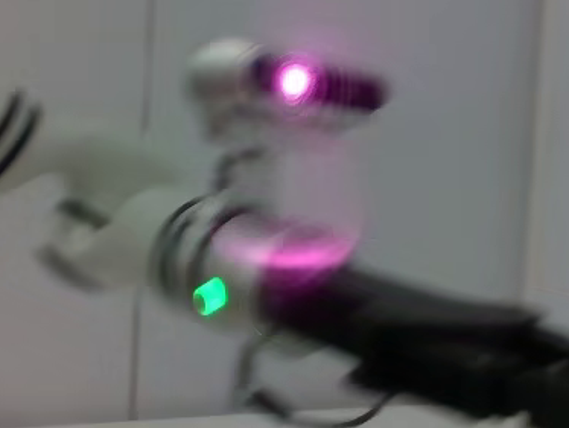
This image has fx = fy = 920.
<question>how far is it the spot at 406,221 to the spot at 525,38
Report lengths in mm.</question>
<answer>Going straight from the spot at 406,221 to the spot at 525,38 covers 206 millimetres.</answer>
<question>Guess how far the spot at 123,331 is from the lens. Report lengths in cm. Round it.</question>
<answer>From where the picture was taken, the spot at 123,331 is about 81 centimetres away.</answer>
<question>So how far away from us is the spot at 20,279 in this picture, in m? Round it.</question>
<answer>In camera coordinates, the spot at 20,279 has a depth of 0.78 metres.</answer>
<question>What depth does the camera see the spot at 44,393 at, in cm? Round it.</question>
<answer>The spot at 44,393 appears at a camera distance of 80 centimetres.</answer>
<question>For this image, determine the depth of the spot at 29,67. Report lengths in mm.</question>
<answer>The spot at 29,67 lies at roughly 754 millimetres from the camera.</answer>
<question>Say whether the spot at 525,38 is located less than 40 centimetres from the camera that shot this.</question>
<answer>No</answer>
